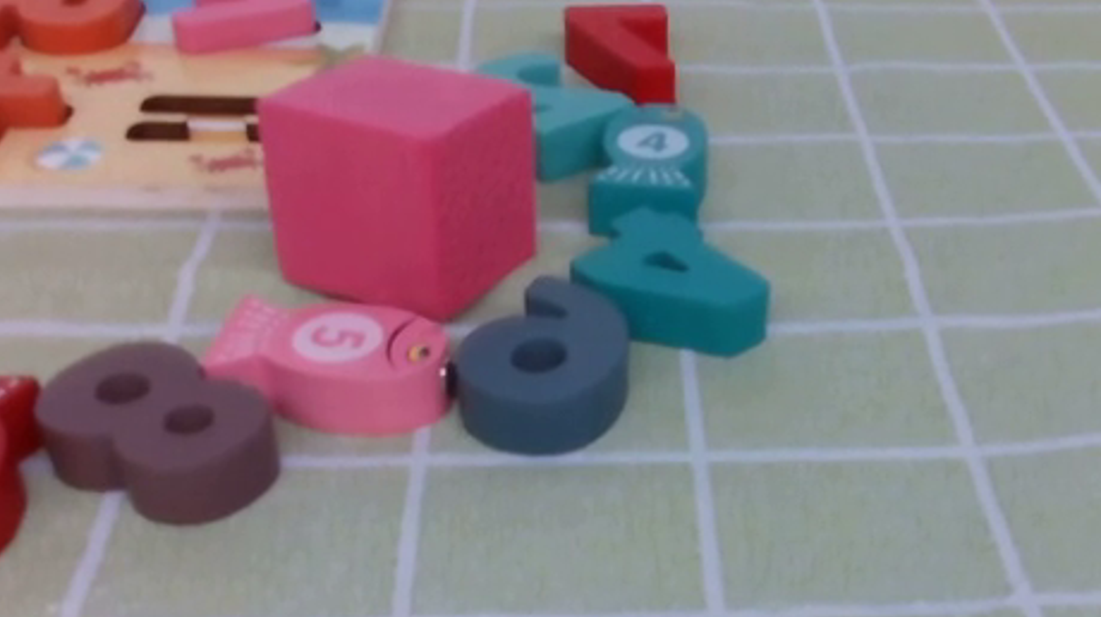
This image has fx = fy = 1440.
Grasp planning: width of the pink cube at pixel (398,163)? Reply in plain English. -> From the image, the width of the pink cube at pixel (398,163) is estimated at 5.2 cm.
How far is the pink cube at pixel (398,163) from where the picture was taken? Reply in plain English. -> The camera is separated from the pink cube at pixel (398,163) by 26.5 cm.
